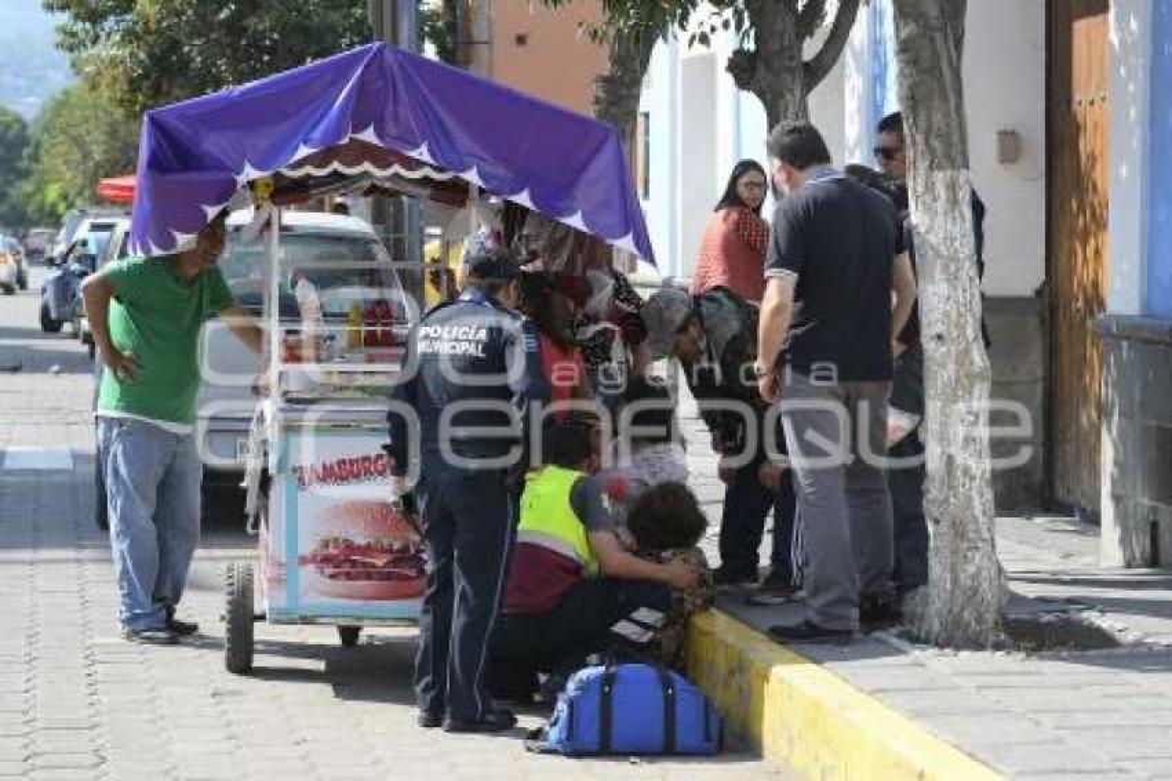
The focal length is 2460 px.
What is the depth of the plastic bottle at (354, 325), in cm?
1121.9
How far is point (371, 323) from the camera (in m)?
11.60
